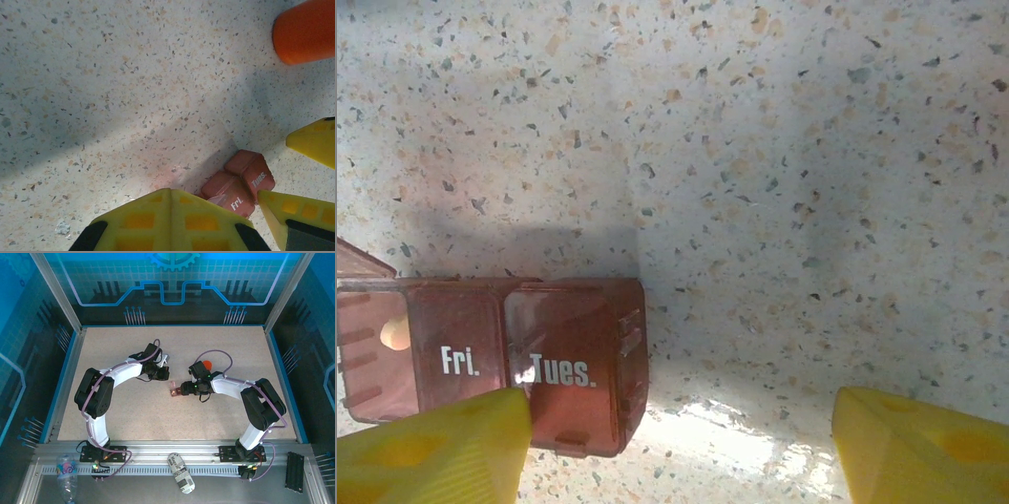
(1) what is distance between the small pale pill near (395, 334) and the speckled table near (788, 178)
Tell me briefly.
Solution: 11.2 centimeters
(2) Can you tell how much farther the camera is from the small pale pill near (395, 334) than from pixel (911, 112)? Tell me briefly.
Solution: Around 2.4 centimeters, I think.
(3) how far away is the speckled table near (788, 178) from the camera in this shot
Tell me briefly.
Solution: 9.7 centimeters or so.
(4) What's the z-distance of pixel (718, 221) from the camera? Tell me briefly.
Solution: I'd estimate 10.2 centimeters.
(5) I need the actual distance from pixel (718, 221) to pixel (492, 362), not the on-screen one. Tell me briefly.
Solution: They're about 6.4 centimeters apart.
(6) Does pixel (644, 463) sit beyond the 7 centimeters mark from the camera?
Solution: Yes
